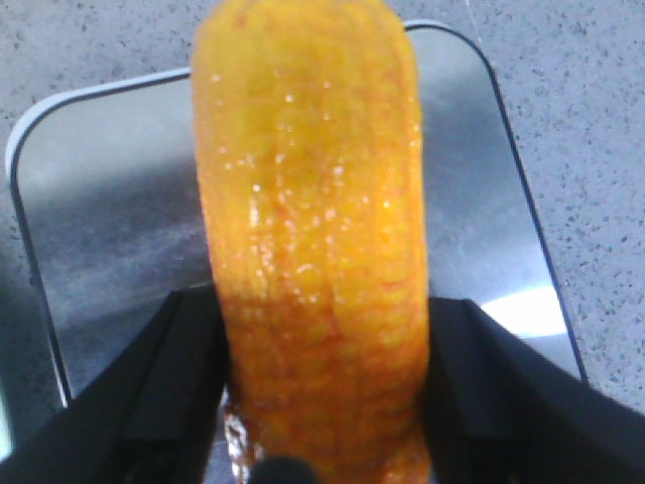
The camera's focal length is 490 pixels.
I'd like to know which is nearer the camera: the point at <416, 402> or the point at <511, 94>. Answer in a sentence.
In the depth comparison of the point at <416, 402> and the point at <511, 94>, the closer one is the point at <416, 402>.
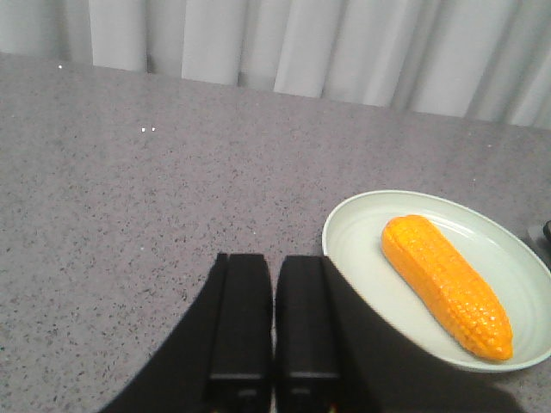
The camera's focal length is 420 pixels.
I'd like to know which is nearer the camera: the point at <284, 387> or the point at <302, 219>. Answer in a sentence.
In the depth comparison of the point at <284, 387> and the point at <302, 219>, the closer one is the point at <284, 387>.
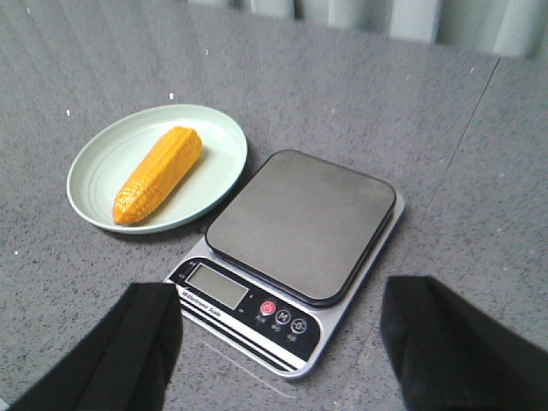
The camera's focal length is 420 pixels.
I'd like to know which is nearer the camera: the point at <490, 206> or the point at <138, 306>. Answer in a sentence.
In the depth comparison of the point at <490, 206> and the point at <138, 306>, the closer one is the point at <138, 306>.
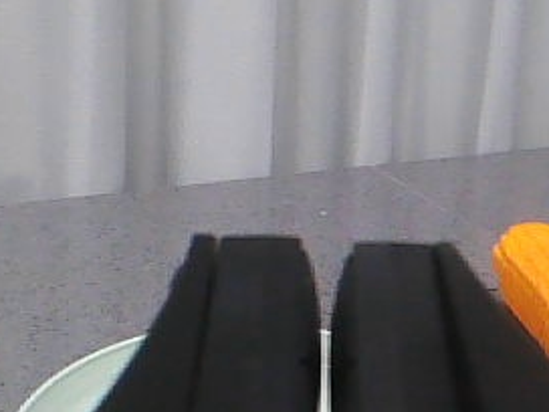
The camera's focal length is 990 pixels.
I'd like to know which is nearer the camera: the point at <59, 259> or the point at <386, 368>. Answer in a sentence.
In the depth comparison of the point at <59, 259> and the point at <386, 368>, the closer one is the point at <386, 368>.
